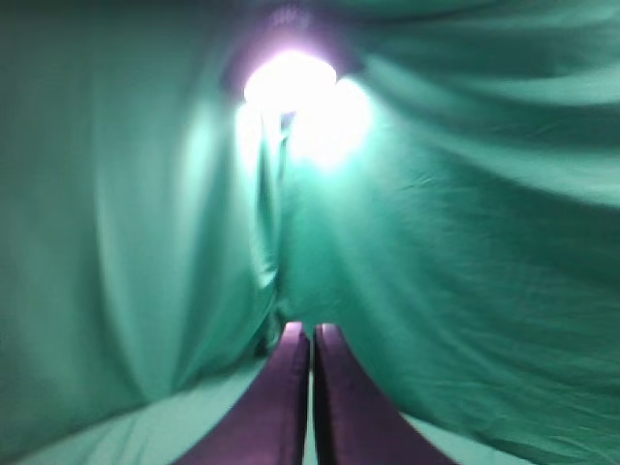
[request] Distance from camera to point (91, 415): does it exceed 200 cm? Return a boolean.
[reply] False
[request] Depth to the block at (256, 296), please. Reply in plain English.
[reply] I don't see any block in this image.
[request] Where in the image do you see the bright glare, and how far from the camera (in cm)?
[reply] (292, 82), 92.1 cm
